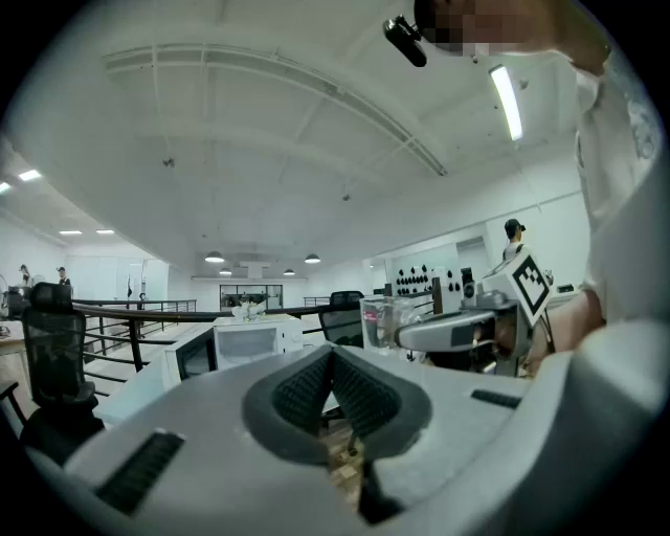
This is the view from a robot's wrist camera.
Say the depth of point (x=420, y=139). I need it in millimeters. 2020 mm.
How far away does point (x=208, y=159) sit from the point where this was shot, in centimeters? 210.9 cm.
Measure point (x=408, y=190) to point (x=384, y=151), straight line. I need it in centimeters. 136.8 cm.
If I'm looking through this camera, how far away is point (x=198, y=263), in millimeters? 5621 mm.
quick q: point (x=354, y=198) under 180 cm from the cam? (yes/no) No.
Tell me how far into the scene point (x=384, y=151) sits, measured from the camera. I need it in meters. 2.523 m.
